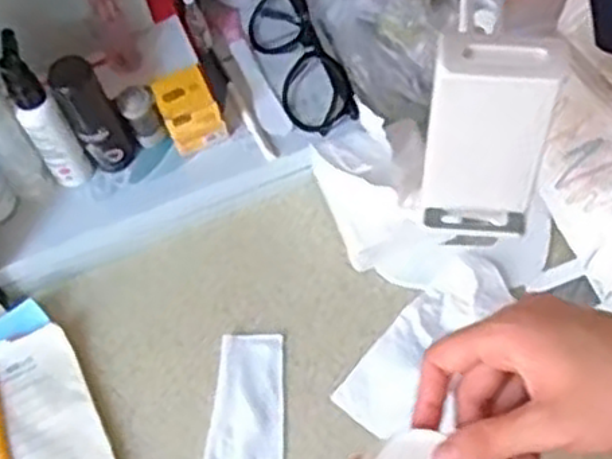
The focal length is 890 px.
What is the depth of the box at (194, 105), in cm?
68.0
